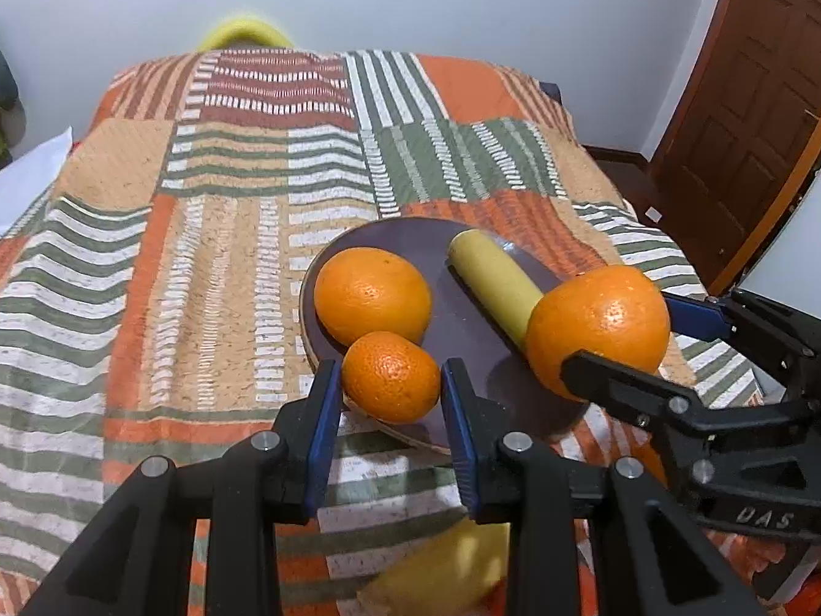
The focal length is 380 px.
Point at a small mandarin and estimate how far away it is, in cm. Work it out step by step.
Pixel: (391, 385)
Opposite edges: (367, 415), (413, 343)
Apparent span = sqrt((413 - 367)**2 + (415 - 343)**2) = 85 px
Real span ~ 2.8 cm
Depth = focal length * real span / apparent span = 380 * 2.8 / 85 = 12.5 cm
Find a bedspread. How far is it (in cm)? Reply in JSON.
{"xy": [148, 277], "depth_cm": 21.1}
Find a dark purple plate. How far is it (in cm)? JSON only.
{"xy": [461, 327], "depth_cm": 23.7}
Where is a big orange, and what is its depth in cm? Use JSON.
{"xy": [600, 336], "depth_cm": 12.5}
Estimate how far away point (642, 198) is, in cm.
161.4
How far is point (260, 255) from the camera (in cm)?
25.5
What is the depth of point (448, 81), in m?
0.452
